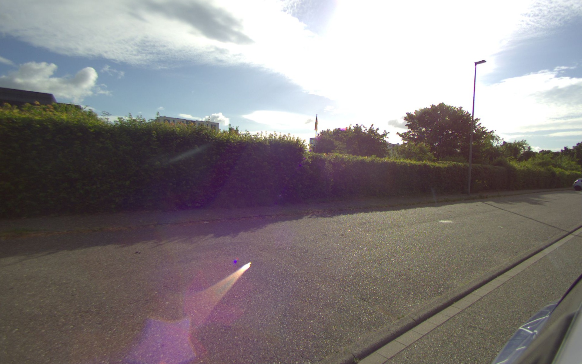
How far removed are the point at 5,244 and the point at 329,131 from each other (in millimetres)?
49695

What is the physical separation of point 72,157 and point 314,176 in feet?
25.7

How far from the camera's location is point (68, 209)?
22.8ft

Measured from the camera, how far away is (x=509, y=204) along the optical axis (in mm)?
14878

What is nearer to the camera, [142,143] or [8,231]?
[8,231]

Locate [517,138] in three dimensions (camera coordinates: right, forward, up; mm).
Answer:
(32089, 41821, 5398)

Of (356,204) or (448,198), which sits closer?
(356,204)

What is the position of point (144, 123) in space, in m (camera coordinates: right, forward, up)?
(-3.72, 7.83, 1.39)

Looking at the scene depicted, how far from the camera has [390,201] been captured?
12.9 m

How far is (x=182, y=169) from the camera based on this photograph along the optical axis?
847 cm

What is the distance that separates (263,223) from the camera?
24.6ft

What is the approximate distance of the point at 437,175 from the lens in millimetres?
18277

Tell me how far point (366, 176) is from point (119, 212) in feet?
34.6

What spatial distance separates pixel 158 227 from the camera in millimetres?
6410

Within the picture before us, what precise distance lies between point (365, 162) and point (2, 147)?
12168 millimetres

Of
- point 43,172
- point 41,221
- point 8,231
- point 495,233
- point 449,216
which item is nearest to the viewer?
point 8,231

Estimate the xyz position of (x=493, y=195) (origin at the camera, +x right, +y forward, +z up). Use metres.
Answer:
(13.45, 19.56, -1.08)

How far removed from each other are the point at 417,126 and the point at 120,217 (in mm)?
36766

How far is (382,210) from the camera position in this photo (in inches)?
424

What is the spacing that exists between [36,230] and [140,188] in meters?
2.68

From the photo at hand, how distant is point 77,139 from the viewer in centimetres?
702

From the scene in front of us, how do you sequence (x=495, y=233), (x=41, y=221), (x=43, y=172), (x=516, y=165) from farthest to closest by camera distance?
(x=516, y=165) → (x=495, y=233) → (x=43, y=172) → (x=41, y=221)

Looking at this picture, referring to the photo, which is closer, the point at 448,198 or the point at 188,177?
the point at 188,177
